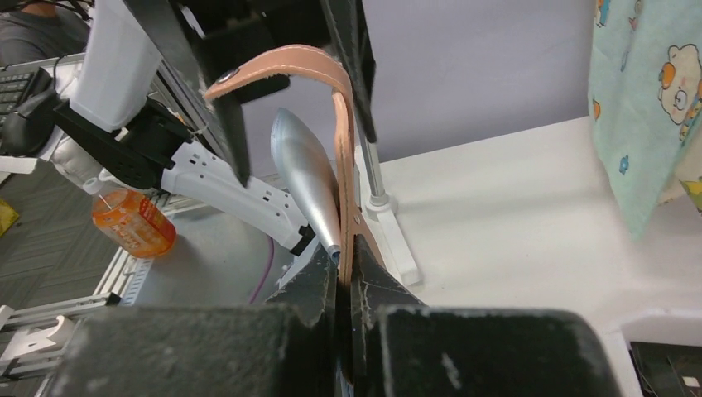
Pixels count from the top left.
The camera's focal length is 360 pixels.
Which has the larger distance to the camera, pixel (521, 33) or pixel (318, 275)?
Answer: pixel (521, 33)
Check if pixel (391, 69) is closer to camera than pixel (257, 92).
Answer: no
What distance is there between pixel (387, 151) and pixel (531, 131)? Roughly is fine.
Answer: 298 mm
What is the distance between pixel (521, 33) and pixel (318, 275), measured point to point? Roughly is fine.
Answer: 687 mm
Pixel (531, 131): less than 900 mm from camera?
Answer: yes
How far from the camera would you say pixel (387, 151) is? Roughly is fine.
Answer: 817 mm
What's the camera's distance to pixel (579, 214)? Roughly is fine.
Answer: 557 mm
